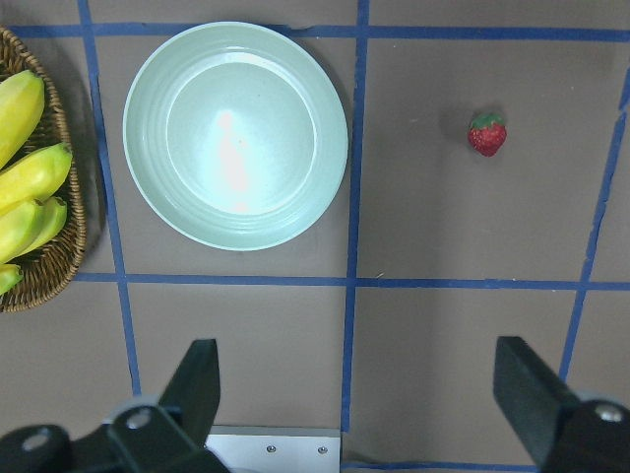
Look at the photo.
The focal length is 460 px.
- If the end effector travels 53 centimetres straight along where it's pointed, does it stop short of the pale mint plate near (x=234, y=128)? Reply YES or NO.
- NO.
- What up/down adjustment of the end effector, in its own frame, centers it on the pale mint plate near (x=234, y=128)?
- 7.9 centimetres up.
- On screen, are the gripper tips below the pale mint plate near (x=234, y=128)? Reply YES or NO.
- YES.
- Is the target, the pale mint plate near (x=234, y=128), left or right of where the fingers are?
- Left.
